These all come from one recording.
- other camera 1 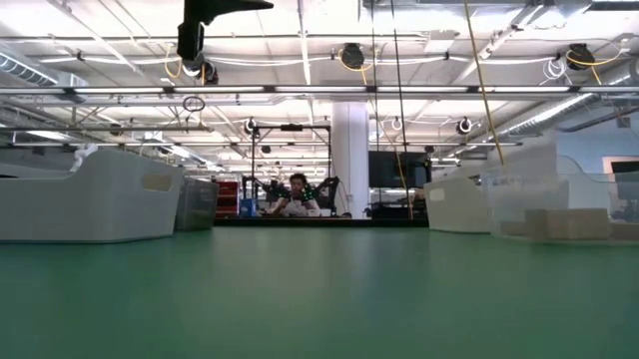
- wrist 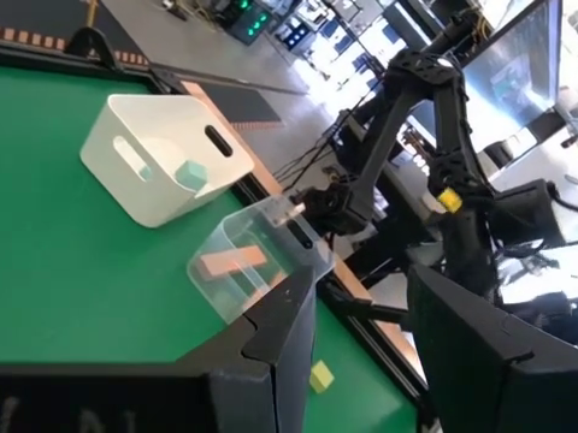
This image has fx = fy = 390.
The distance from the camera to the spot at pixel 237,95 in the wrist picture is 350 cm.
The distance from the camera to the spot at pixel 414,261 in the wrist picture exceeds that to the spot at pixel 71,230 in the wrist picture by 60 cm.
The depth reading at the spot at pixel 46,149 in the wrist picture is 44 cm.
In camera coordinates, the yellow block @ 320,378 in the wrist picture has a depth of 49 cm.
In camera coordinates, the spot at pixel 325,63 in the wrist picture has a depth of 480 cm.
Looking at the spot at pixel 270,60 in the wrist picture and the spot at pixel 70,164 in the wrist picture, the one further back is the spot at pixel 270,60 in the wrist picture.
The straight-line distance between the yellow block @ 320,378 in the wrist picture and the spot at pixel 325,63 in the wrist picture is 481 cm.
